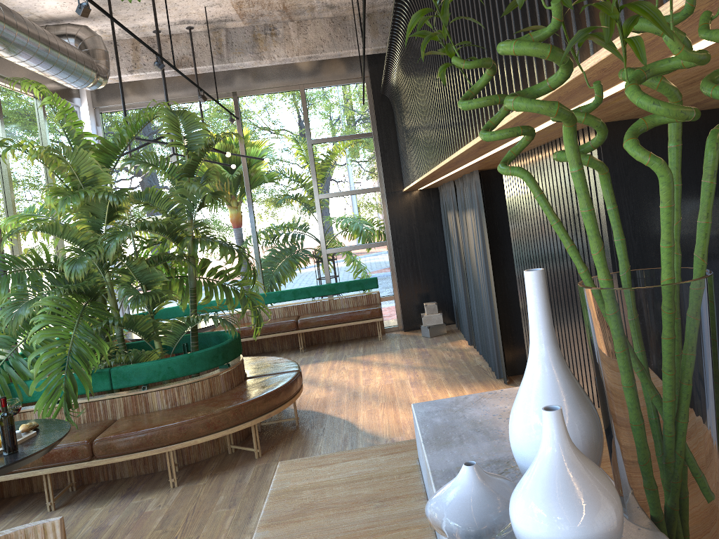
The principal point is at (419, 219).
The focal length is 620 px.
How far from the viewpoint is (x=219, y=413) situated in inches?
179

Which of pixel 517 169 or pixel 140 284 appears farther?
pixel 140 284

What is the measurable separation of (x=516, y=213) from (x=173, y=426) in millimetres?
2915

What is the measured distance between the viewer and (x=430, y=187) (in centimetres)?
885

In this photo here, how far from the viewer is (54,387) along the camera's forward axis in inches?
172

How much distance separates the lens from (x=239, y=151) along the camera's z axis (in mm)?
9096

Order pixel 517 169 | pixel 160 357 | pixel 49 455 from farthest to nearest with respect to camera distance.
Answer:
pixel 160 357
pixel 49 455
pixel 517 169

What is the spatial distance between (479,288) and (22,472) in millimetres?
4125

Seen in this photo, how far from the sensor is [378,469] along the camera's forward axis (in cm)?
167

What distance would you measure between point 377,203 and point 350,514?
791 cm

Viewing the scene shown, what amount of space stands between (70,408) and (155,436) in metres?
0.71

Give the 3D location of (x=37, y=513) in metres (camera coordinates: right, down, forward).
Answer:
(-2.63, 2.03, 4.31)

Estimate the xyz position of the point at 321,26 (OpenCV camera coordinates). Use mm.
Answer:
(-1310, -2585, 8330)

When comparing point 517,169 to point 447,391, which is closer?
point 517,169

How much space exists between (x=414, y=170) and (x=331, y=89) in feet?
9.07

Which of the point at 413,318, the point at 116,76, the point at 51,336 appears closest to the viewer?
the point at 51,336

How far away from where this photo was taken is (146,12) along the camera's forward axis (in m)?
7.28

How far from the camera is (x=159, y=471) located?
479 cm

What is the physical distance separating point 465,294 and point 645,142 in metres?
4.77

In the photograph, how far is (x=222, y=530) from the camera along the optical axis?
3691 mm

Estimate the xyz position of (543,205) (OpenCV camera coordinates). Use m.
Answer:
(0.21, -0.02, 1.03)

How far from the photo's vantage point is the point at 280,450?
4887 millimetres

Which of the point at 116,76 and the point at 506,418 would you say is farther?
the point at 116,76
